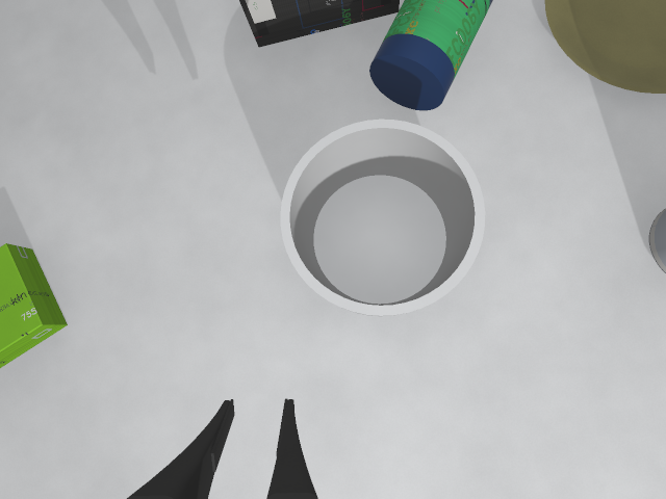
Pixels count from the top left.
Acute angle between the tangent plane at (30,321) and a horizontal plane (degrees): 0
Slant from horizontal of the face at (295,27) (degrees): 90
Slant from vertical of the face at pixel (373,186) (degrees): 90
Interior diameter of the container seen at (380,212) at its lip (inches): 3.6
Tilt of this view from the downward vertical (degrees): 12
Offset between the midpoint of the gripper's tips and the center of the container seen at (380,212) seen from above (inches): 3.9
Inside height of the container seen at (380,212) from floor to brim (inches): 2.3
